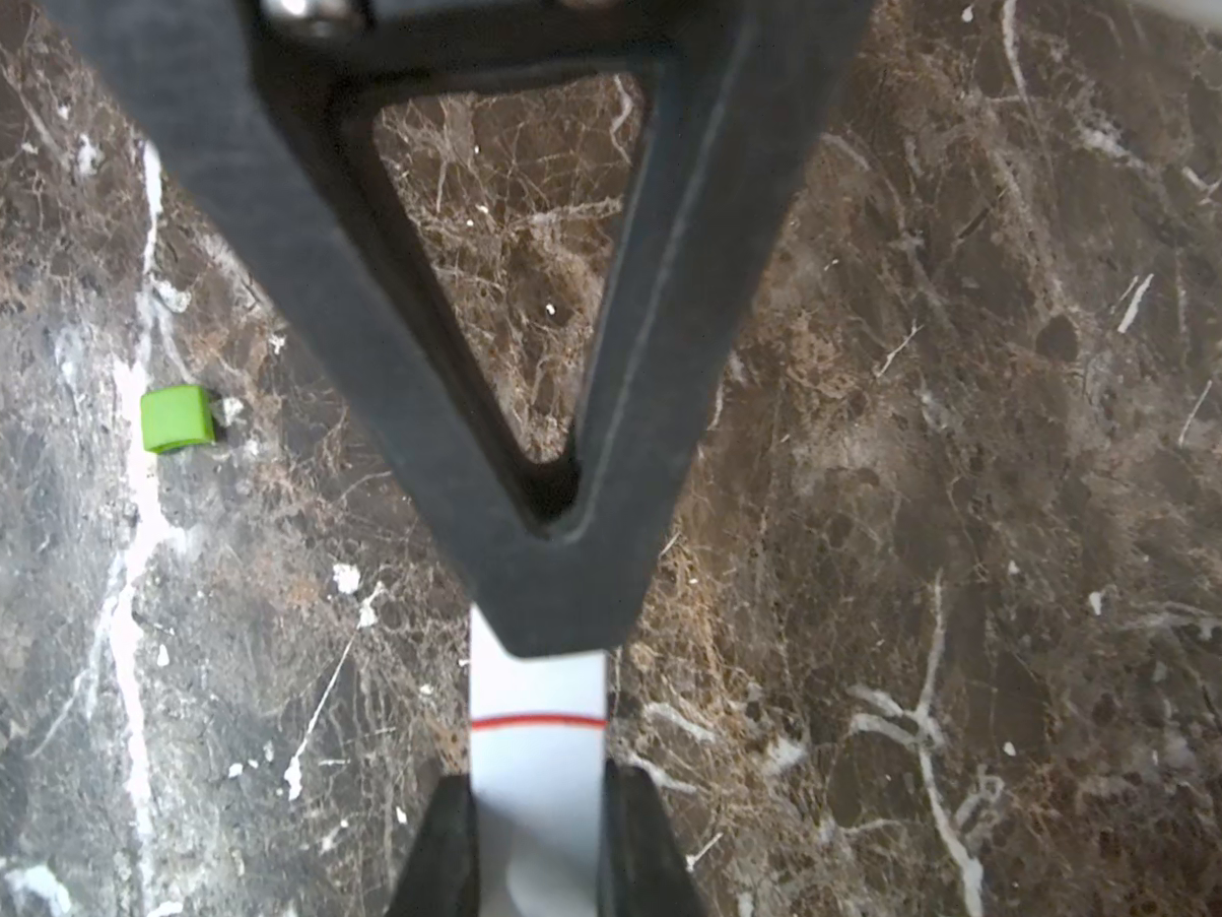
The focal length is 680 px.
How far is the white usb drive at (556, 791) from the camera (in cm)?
8.8
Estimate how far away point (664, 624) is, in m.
0.221
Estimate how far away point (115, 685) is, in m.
0.205
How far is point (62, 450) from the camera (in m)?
0.213
